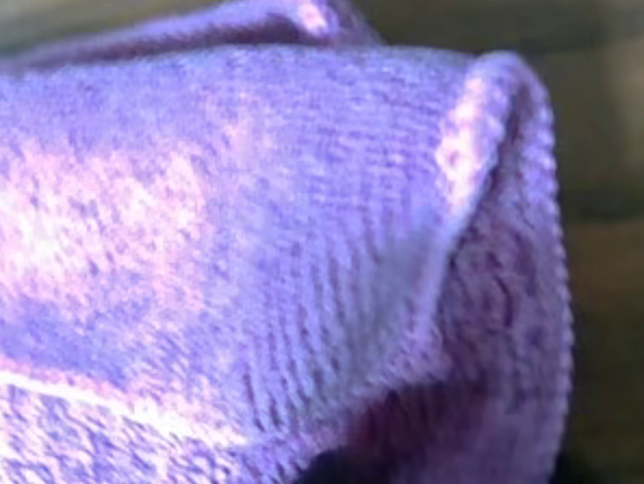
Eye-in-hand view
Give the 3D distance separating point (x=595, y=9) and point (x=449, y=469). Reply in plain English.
Point (x=449, y=469) lies at a distance from point (x=595, y=9) of about 3 in.
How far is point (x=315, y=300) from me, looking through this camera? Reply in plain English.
The camera is separated from point (x=315, y=300) by 4 in.
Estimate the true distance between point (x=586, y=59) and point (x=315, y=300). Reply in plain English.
distance from point (x=586, y=59) to point (x=315, y=300) is roughly 2 in
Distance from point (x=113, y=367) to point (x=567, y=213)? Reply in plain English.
The actual distance between point (x=567, y=213) and point (x=113, y=367) is close to 3 in.
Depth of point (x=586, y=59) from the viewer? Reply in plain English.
Point (x=586, y=59) sits 4 in from the camera.
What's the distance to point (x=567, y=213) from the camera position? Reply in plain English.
The camera sees point (x=567, y=213) at a depth of 4 in.
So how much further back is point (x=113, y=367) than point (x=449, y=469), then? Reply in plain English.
Along the optical axis, point (x=113, y=367) is offset behind point (x=449, y=469) by 1 in.
